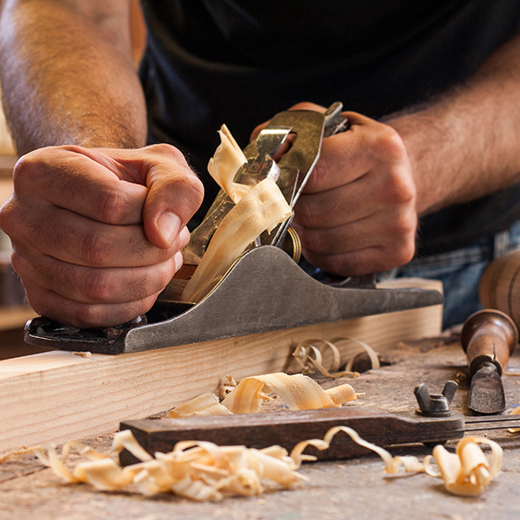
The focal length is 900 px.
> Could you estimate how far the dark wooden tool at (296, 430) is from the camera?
About 0.395 m
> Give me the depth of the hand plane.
About 0.525 m
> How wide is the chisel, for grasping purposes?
About 0.026 m
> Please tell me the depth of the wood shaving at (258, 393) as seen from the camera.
About 0.463 m
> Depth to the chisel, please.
About 0.524 m
